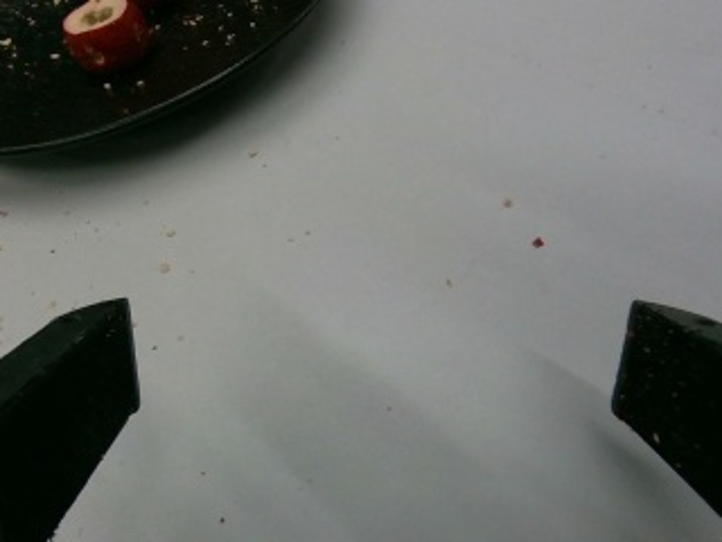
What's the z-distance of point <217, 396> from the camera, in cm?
The depth is 12.2 cm.
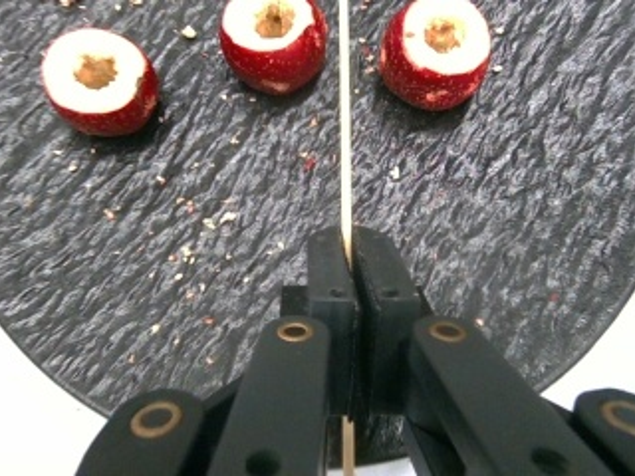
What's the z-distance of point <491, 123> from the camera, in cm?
The depth is 13.3 cm.
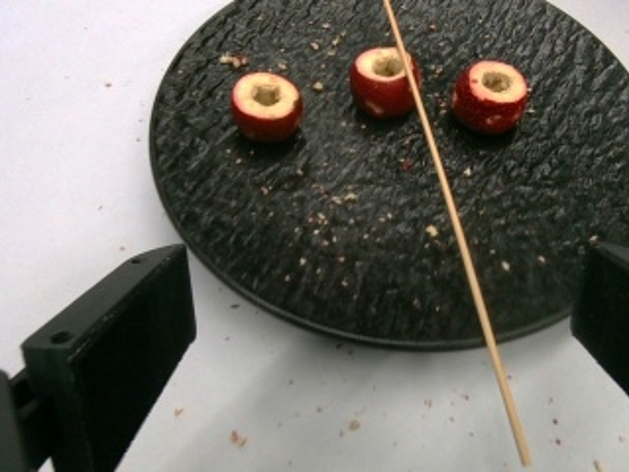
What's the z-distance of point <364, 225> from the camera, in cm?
The depth is 16.4 cm.
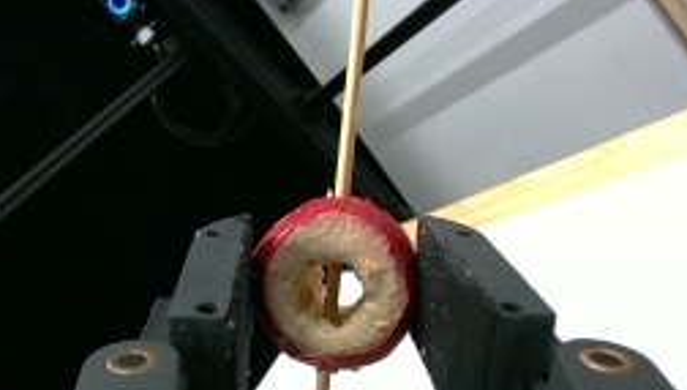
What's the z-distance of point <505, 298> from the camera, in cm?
The depth is 7.7 cm.
